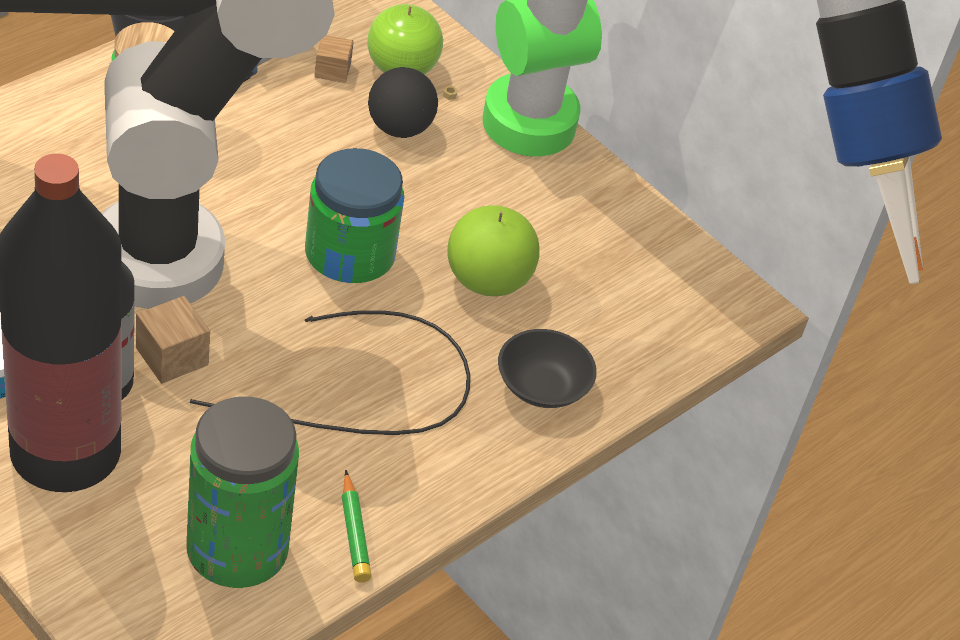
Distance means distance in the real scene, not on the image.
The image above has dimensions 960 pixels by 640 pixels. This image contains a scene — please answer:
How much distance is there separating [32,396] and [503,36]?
1.975 ft

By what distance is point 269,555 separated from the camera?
1478 millimetres

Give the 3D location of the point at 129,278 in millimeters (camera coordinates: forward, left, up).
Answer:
(1533, 276, 33)

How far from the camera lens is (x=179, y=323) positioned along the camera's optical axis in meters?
1.614

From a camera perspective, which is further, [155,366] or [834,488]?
[834,488]

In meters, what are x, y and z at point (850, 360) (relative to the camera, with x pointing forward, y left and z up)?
(2.992, -0.569, -0.062)

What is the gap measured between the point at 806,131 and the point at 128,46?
1.993 feet

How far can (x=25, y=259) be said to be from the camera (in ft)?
4.475

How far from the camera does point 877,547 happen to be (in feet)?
9.036

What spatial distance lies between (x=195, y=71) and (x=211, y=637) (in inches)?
17.19

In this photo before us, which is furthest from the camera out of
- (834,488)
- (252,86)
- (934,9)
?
(834,488)

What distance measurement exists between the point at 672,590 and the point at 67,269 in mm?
1052

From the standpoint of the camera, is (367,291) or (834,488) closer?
(367,291)

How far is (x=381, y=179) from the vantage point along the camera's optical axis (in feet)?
5.533

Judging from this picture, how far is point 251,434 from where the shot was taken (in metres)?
1.418

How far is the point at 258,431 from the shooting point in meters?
1.421

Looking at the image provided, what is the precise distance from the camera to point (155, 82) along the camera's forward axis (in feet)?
5.062
